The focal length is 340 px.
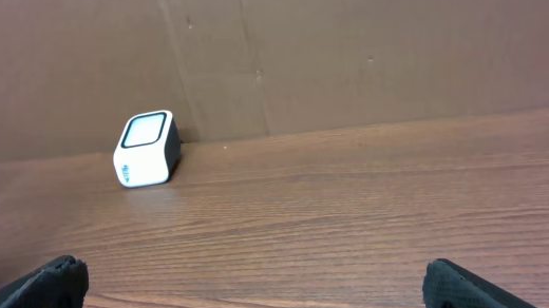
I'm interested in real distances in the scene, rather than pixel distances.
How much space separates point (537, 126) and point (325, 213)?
0.357 meters

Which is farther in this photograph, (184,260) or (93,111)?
(93,111)

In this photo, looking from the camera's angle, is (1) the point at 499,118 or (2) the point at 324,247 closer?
(2) the point at 324,247

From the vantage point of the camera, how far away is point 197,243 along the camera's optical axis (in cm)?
40.9

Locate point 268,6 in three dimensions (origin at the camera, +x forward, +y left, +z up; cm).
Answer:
(55.6, 1.0, 24.1)

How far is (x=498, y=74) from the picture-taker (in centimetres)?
54.4

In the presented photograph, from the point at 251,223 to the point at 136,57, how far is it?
419 millimetres

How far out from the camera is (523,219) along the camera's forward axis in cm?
35.0

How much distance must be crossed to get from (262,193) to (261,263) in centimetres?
13.6

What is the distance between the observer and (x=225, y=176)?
54.5 cm

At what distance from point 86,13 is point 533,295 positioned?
75.1 centimetres

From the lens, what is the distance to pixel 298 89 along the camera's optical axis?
0.614m

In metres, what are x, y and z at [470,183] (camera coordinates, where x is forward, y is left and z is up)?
(0.420, -0.236, -0.035)

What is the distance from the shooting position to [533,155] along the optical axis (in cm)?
44.6

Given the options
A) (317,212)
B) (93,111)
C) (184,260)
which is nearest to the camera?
(184,260)

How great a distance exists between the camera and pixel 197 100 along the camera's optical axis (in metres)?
0.662

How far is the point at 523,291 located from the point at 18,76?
0.919 m

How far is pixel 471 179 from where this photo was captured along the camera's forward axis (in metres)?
0.426

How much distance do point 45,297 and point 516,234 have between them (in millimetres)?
387

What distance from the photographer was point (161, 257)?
397mm

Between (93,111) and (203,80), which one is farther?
(93,111)

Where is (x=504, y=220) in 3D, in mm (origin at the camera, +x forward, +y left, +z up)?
(355, -233, -68)

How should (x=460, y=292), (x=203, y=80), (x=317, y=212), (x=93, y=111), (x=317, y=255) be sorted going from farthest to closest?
(x=93, y=111) → (x=203, y=80) → (x=317, y=212) → (x=317, y=255) → (x=460, y=292)
